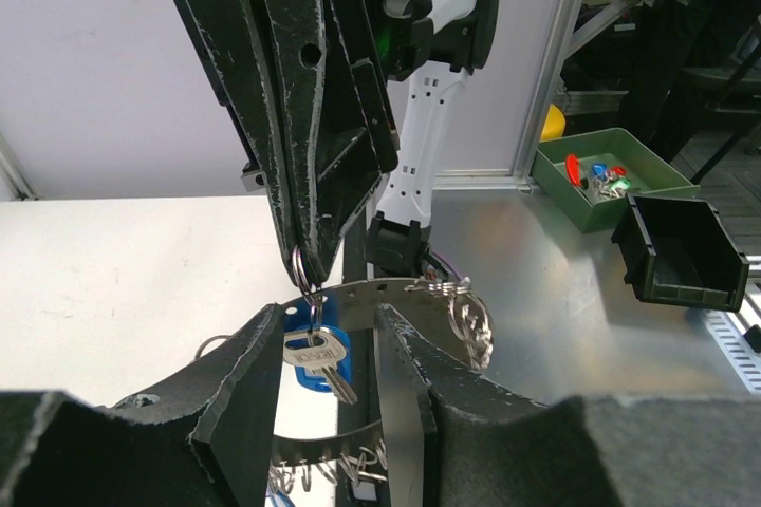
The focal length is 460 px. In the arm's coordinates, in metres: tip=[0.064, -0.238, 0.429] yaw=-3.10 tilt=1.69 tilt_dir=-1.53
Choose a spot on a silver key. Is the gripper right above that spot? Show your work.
Silver key: at (318, 358)
Spot straight below the gripper: (333, 352)
Offset right in the image ≈ -0.005 m
Offset up in the image ≈ 0.001 m
Image right, in the arm's axes = (cos(yaw), sin(yaw)) = (cos(-3.10), sin(-3.10)) = (-0.999, -0.042)
Image up, in the arm's axes = (-sin(yaw), cos(yaw)) = (0.042, -0.999)
Move = offset right · image right + offset up · image up = -0.005 · (-0.999, -0.042) + 0.001 · (0.042, -0.999) = (0.005, -0.001) m
Target = tip + move = (0.064, -0.238) + (0.005, -0.001) = (0.069, -0.239) m
Length of the move = √(0.005² + (-0.001)²) = 0.005 m
Lined up (within 0.02 m)? 0.005 < 0.02, so yes
